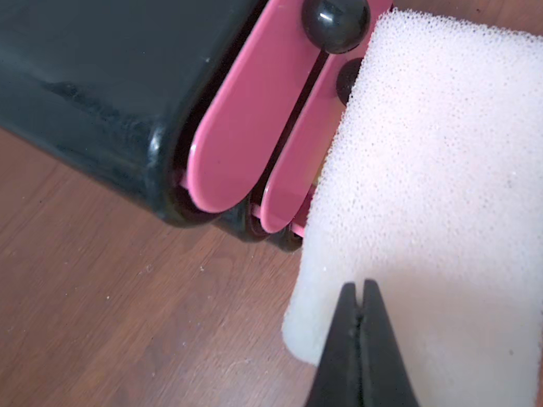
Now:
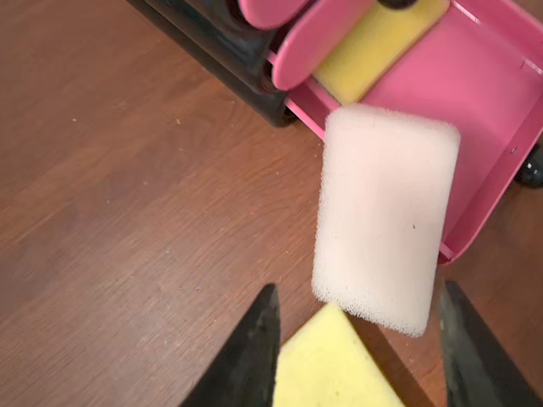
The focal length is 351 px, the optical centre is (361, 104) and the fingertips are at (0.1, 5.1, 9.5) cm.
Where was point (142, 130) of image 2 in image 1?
[171, 287]
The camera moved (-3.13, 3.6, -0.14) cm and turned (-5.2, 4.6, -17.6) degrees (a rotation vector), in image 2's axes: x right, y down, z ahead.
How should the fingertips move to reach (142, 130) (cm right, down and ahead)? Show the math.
Match in image 1: (171, 287)
Lens distortion: small, but non-square pixels can throw off triangulation
Depth ~ 26.6 cm
Right of the camera = (x - centre x) * depth / focal length = (142 - 361) * 26.6 / 351 = -16.6 cm
Down from the camera = (y - centre y) * depth / focal length = (130 - 104) * 26.6 / 351 = 2.0 cm
Offset = (right, down, depth) - fingertips = (-16.6, 2.0, 26.6) - (0.1, 5.1, 9.5) = (-16.7, -3.1, 17.1) cm
Would closing now pinch that exact spot? no
